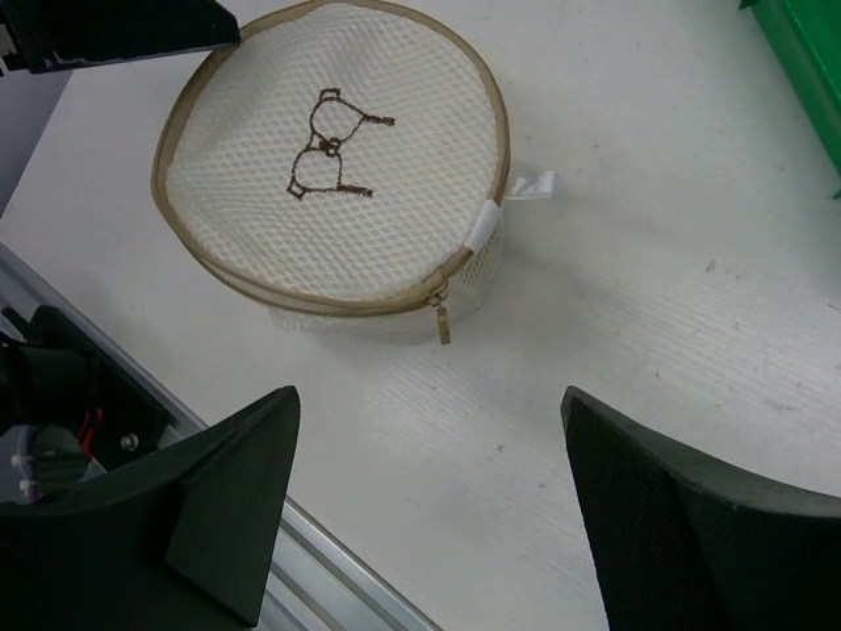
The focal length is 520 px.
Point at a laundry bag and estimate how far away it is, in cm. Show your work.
Position in the image: (334, 157)
Opposite edges: (159, 143), (503, 185)
Apparent size = sqrt((503 - 159)^2 + (185 - 143)^2) = 347 px
Real size: about 16.2 cm
Depth = focal length * real size / apparent size = 520 * 16.2 / 347 = 24.3 cm
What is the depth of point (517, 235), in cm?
33.0
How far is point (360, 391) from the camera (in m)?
0.356
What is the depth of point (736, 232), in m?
0.283
